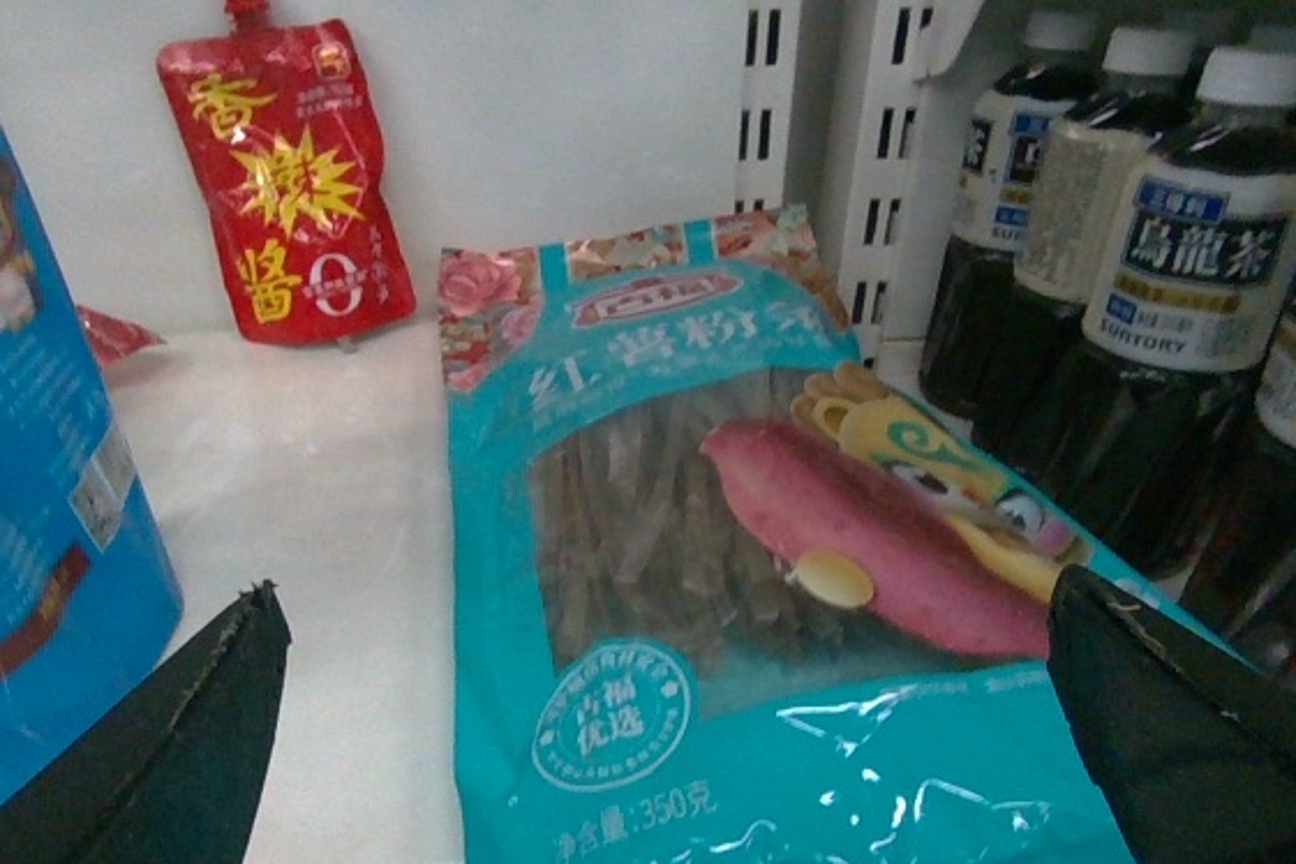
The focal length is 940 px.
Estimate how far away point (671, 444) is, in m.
0.313
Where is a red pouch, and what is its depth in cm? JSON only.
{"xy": [271, 102], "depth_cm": 43.9}
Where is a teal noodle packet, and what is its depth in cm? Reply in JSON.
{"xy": [758, 721], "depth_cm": 21.8}
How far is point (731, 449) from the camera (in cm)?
29.8
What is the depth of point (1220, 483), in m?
0.374
